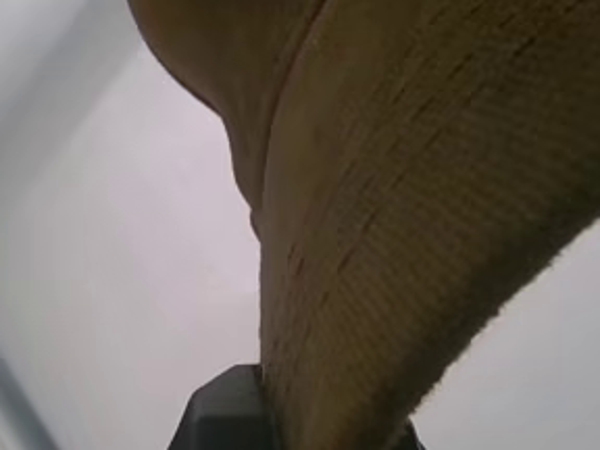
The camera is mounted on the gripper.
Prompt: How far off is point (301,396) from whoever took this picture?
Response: About 7.1 cm

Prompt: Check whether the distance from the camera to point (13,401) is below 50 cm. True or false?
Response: False

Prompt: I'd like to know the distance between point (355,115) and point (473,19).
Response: About 1.2 cm

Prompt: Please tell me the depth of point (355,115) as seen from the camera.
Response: About 7.4 cm

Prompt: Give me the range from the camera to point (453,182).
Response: About 6.3 cm

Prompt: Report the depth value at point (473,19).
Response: About 6.7 cm

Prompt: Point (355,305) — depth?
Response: About 6.8 cm

